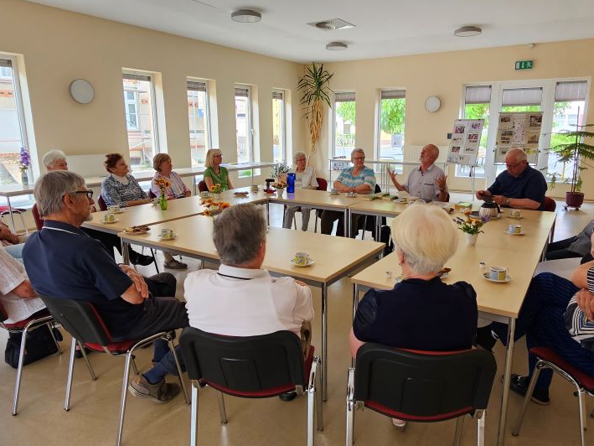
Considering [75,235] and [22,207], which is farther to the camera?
[22,207]

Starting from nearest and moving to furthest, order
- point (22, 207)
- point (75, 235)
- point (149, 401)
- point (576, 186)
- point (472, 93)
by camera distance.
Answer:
1. point (75, 235)
2. point (149, 401)
3. point (22, 207)
4. point (576, 186)
5. point (472, 93)

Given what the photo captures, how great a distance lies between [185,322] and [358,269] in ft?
3.22

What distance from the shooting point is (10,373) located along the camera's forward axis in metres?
2.62

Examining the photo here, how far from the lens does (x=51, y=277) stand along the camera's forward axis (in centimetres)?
189

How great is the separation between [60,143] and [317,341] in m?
5.06

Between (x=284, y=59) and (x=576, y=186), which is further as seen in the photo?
(x=284, y=59)

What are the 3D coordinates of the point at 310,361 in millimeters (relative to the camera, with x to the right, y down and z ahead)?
(59, 596, 1862)

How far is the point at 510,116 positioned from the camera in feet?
25.5

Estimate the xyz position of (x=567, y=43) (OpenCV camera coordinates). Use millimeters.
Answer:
(4960, -3292, 7793)

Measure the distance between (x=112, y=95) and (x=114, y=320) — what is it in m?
5.59

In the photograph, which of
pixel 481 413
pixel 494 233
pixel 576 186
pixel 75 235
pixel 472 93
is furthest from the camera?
pixel 472 93

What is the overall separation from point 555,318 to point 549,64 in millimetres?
7891

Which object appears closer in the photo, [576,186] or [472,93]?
[576,186]

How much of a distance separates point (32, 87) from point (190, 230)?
417 centimetres

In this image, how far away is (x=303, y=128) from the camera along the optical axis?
1092 cm

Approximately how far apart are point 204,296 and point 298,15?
218 inches

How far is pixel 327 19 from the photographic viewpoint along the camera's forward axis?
250 inches

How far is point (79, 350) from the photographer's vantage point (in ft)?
9.03

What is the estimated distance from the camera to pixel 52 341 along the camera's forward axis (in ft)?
9.26

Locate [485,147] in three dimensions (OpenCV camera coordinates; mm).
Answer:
(4070, -1635, 9231)

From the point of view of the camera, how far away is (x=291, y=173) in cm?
488

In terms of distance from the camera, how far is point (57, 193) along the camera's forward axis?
1.94 m
